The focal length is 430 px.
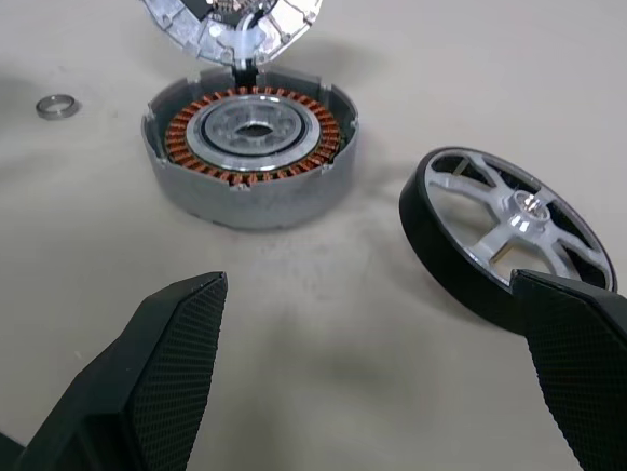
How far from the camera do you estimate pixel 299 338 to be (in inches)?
5.70

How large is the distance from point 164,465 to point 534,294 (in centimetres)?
7.8

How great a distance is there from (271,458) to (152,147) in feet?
0.405

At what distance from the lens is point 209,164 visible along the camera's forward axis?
174 mm

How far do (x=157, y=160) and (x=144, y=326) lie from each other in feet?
0.354

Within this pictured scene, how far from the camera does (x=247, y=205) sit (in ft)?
0.536

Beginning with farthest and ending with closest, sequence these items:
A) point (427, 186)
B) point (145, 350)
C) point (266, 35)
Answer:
point (266, 35) > point (427, 186) > point (145, 350)

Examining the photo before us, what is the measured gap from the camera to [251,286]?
159 millimetres

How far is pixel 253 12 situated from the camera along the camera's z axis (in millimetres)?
208

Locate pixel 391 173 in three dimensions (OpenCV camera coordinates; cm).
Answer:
(3.7, -2.9, 20.5)

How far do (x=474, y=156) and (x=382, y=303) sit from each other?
0.234 feet

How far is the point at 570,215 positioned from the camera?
0.166 m

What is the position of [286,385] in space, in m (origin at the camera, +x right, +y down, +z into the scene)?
(-0.008, 0.047, 0.133)

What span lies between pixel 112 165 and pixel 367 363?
0.486 feet

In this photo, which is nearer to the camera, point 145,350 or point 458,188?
point 145,350

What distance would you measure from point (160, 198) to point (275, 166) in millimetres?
56

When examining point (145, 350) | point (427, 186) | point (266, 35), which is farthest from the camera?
point (266, 35)

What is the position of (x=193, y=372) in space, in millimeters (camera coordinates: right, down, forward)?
(-22, 26, 80)

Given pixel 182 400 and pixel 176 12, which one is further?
pixel 176 12

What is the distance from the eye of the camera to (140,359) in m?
0.064

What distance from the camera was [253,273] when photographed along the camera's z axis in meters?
0.163

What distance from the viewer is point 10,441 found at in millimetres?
122

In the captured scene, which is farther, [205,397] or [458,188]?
[458,188]
